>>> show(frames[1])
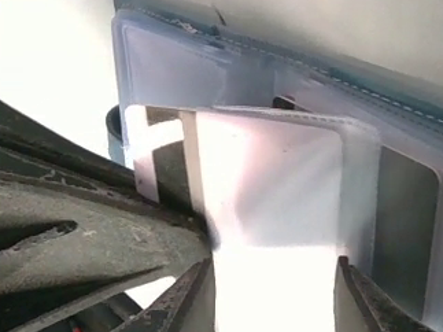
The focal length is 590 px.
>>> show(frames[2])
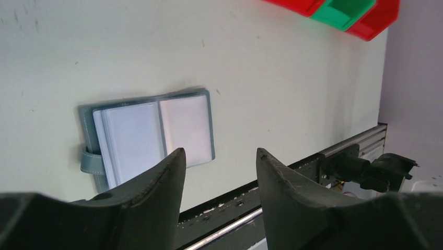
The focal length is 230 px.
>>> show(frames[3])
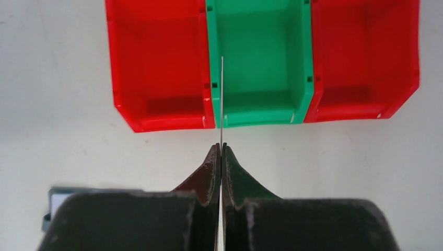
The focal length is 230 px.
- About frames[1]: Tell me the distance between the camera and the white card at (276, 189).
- The distance between the lens and the white card at (276, 189) is 0.146 metres.
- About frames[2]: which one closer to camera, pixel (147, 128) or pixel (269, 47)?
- Checking pixel (147, 128) against pixel (269, 47), the one with less depth is pixel (147, 128).
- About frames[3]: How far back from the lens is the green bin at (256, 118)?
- The green bin at (256, 118) is at a depth of 0.312 metres.
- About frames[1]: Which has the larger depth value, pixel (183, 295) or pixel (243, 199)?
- Comparing pixel (243, 199) and pixel (183, 295), the more distant object is pixel (243, 199).
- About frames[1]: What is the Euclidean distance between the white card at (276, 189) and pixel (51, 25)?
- The Euclidean distance from the white card at (276, 189) to pixel (51, 25) measures 0.181 metres.
